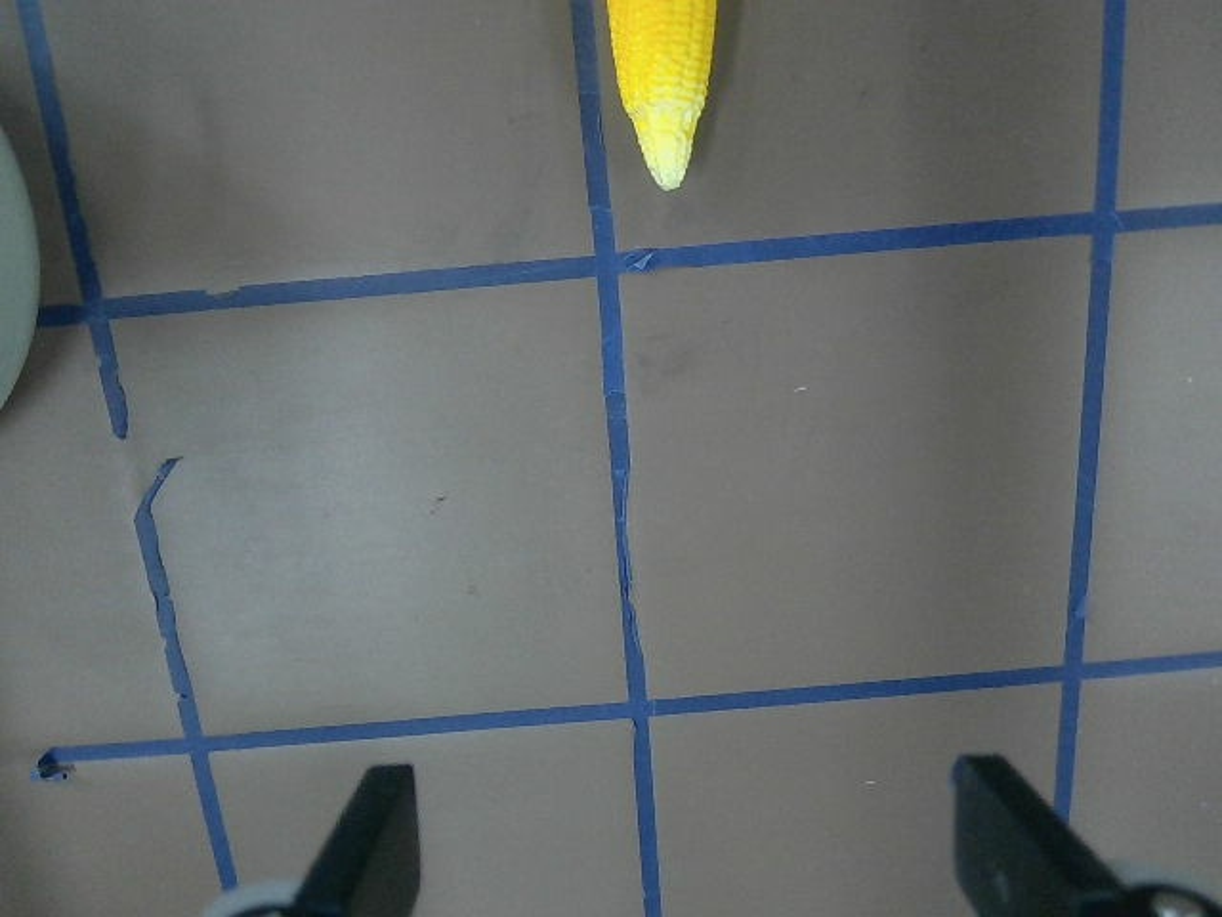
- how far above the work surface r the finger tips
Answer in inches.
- 11.5 in
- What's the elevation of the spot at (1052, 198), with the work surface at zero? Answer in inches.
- 0.0 in
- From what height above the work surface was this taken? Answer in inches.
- 17.0 in
